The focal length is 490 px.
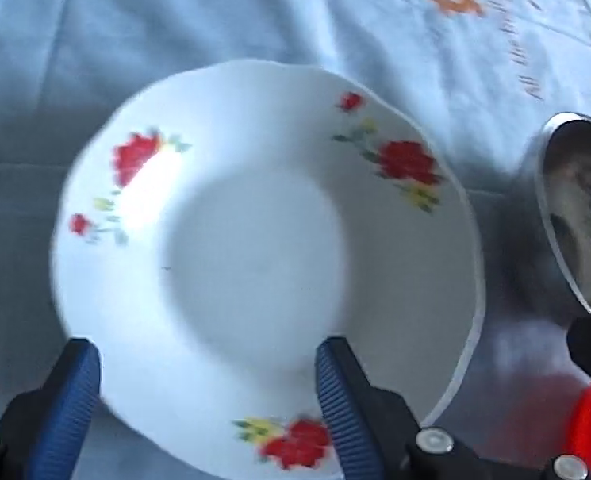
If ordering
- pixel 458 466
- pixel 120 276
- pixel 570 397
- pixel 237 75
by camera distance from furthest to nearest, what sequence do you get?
pixel 570 397, pixel 237 75, pixel 120 276, pixel 458 466

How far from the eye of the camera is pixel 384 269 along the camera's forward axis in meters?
0.223

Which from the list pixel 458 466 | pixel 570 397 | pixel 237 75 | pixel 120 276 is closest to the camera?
pixel 458 466

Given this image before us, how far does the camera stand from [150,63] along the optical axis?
0.248 metres

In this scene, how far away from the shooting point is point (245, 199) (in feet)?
0.712

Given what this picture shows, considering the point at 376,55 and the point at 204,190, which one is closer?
the point at 204,190

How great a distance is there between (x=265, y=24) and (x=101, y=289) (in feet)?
0.634

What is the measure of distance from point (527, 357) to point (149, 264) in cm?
21.4

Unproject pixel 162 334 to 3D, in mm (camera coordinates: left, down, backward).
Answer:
(52, 38, -186)

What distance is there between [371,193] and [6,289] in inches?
6.90

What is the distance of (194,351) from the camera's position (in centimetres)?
19.1

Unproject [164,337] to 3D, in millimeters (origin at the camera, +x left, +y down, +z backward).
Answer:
(51, 39, -186)

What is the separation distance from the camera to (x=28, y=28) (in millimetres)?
236

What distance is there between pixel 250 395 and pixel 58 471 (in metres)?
0.114

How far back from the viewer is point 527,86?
33.2cm

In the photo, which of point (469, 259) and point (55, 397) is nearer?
point (55, 397)

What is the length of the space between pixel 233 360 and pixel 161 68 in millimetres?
162

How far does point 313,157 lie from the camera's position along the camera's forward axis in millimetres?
227

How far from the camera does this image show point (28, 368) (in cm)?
18.2

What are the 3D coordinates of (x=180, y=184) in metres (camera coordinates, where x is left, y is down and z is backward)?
(0.050, -0.024, -0.205)

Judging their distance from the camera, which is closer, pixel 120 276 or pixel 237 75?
pixel 120 276

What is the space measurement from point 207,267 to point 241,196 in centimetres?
3.7

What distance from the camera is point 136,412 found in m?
0.153
